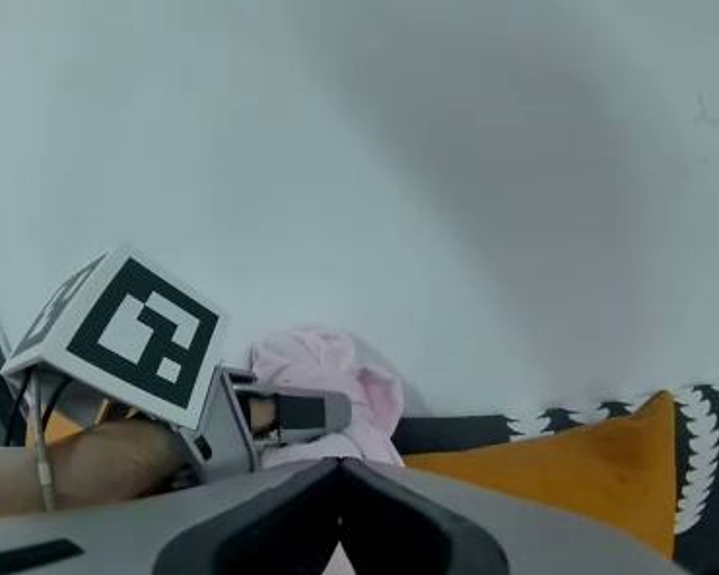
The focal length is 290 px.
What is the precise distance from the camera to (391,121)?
25.2 centimetres

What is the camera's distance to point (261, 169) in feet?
0.972

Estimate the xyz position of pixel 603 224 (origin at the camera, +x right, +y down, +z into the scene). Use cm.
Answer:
(22.2, -6.1, 22.4)

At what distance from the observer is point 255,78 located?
26.8 centimetres

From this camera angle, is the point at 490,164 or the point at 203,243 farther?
the point at 203,243

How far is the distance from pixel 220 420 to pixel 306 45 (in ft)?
1.075

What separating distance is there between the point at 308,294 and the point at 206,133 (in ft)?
0.732

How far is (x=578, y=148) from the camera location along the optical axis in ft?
0.701

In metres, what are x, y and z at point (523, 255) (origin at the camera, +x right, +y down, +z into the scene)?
(0.152, -0.031, 0.253)

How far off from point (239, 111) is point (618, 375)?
49.5cm

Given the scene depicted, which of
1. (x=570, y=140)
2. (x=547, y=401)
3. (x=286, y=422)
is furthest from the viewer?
(x=547, y=401)

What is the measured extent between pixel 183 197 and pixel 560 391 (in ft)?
1.627

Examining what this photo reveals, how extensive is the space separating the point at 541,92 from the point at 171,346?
0.320 m

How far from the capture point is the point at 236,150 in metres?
0.297

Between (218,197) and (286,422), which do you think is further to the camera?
(218,197)

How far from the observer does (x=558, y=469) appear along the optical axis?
182mm

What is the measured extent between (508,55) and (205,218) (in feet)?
1.179

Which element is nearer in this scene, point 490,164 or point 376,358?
point 490,164

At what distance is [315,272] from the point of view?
0.313 m

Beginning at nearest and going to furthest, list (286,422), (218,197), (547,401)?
(286,422), (547,401), (218,197)

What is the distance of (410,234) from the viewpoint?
0.277 metres

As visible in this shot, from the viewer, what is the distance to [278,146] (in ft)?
0.933

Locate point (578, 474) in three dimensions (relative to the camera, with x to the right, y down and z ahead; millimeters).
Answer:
(170, 140, 169)
